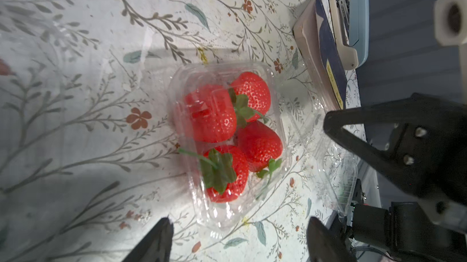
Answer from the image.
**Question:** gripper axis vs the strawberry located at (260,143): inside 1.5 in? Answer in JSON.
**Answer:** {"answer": true}

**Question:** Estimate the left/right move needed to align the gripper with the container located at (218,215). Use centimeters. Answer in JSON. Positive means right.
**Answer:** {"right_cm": -1.6}

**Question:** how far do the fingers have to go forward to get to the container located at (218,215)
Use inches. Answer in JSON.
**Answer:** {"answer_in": 1.9}

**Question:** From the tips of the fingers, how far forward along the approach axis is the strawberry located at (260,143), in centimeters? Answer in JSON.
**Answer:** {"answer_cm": 6.0}

